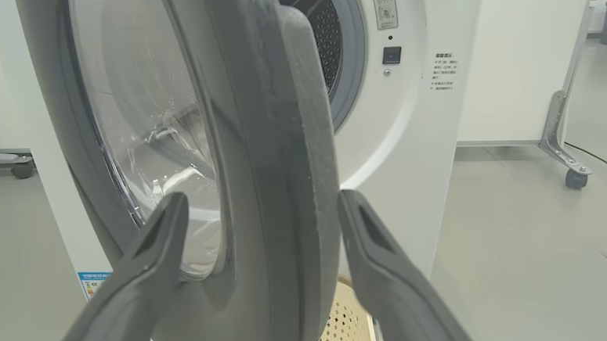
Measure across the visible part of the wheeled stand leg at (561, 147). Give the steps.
Actual span ≈ 24.0 cm
Edges: (549, 110), (575, 188)
Span in the image = √((575 - 549)² + (188 - 110)²) = 82 px
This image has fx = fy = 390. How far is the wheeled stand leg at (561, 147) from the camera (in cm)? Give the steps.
Depth = focal length × actual span / span in the image = 390 × 24.0 / 82 = 114.1 cm
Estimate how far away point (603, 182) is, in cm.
107.0
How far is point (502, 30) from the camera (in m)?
1.006
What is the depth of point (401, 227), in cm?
56.5
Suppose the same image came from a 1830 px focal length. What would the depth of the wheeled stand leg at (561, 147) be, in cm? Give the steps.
Depth = focal length × actual span / span in the image = 1830 × 24.0 / 82 = 535.6 cm
